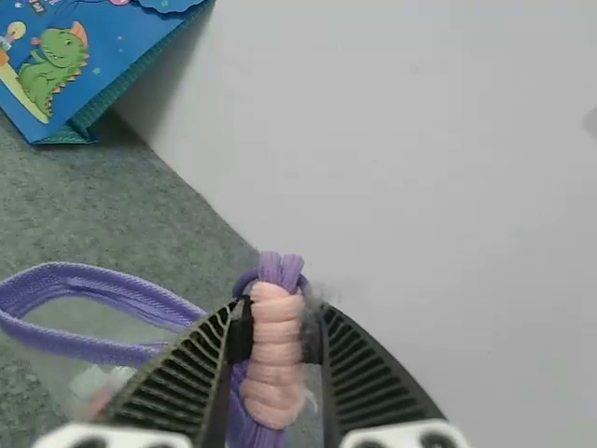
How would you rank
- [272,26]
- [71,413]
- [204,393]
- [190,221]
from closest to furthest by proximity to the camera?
1. [204,393]
2. [71,413]
3. [272,26]
4. [190,221]

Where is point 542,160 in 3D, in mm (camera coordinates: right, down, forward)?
(214, -59, 385)

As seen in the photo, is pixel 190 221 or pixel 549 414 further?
pixel 190 221

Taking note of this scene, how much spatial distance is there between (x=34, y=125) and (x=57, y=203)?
0.11 meters

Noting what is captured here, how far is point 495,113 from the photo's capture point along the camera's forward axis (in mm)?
392

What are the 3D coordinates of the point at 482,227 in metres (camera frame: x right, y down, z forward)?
(0.176, 0.003, 0.424)

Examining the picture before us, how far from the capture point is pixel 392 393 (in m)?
0.09

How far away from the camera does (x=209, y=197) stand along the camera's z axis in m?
0.57

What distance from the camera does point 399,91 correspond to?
0.42 meters

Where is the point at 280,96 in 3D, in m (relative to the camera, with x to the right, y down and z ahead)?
(-0.032, -0.148, 0.487)

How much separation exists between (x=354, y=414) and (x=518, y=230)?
1.256 feet

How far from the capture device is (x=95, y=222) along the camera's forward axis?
447 mm

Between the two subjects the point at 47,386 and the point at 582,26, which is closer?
the point at 47,386

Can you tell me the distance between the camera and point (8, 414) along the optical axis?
28.5cm

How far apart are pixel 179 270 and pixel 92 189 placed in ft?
0.45

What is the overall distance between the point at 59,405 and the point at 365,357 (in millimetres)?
303

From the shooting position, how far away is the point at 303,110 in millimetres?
478

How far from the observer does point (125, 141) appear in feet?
1.89

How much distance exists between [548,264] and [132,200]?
45.5 cm

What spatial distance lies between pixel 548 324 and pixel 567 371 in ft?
0.18

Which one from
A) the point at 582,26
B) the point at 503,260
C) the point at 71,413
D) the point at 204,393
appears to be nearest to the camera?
the point at 204,393

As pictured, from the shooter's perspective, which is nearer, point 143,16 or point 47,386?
point 47,386

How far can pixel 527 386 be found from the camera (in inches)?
17.56
